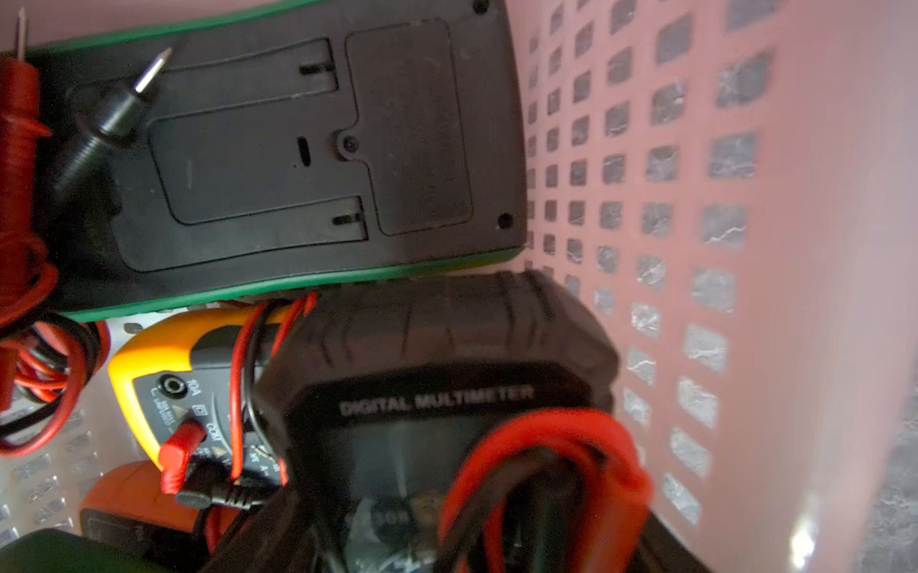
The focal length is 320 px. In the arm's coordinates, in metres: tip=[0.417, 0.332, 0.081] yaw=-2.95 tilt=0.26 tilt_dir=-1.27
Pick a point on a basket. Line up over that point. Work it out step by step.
Basket: pixel (696, 199)
Going straight down, the gripper lands at: (457, 413)
Error right in the picture ≈ 0.043 m
Error up in the picture ≈ 0.071 m
Picture right, in the arm's axes = (cos(yaw), sin(yaw)) = (cos(-2.95), sin(-2.95)) = (-0.982, -0.190)
Picture up, in the arm's axes = (-sin(yaw), cos(yaw)) = (0.190, -0.982)
Move = error right * picture right + error up * picture up = 0.043 * (-0.982, -0.190) + 0.071 * (0.190, -0.982) = (-0.029, -0.078) m
Target = tip + move = (0.417, 0.332) + (-0.029, -0.078) = (0.388, 0.254) m
Length of the move = sqrt((-0.029)^2 + (-0.078)^2) = 0.083 m
Already lined up (within 0.02 m)? 0.083 >= 0.02, so no
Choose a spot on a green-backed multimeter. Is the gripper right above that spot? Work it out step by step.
Green-backed multimeter: pixel (297, 149)
Going straight down, the gripper lands at: (457, 413)
Error right in the picture ≈ -0.050 m
Error up in the picture ≈ 0.086 m
Picture right, in the arm's axes = (cos(yaw), sin(yaw)) = (cos(-2.95), sin(-2.95)) = (-0.982, -0.190)
Picture up, in the arm's axes = (-sin(yaw), cos(yaw)) = (0.190, -0.982)
Move = error right * picture right + error up * picture up = -0.050 * (-0.982, -0.190) + 0.086 * (0.190, -0.982) = (0.065, -0.075) m
Target = tip + move = (0.417, 0.332) + (0.065, -0.075) = (0.482, 0.257) m
Length of the move = sqrt(0.065^2 + (-0.075)^2) = 0.099 m
Lined up (within 0.02 m)? 0.099 >= 0.02, so no
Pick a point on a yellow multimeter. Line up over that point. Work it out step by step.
Yellow multimeter: pixel (149, 361)
Going straight down, the gripper lands at: (457, 413)
Error right in the picture ≈ -0.097 m
Error up in the picture ≈ 0.024 m
Picture right, in the arm's axes = (cos(yaw), sin(yaw)) = (cos(-2.95), sin(-2.95)) = (-0.982, -0.190)
Picture up, in the arm's axes = (-sin(yaw), cos(yaw)) = (0.190, -0.982)
Move = error right * picture right + error up * picture up = -0.097 * (-0.982, -0.190) + 0.024 * (0.190, -0.982) = (0.100, -0.005) m
Target = tip + move = (0.417, 0.332) + (0.100, -0.005) = (0.517, 0.327) m
Length of the move = sqrt(0.100^2 + (-0.005)^2) = 0.100 m
Already lined up (within 0.02 m)? 0.100 >= 0.02, so no
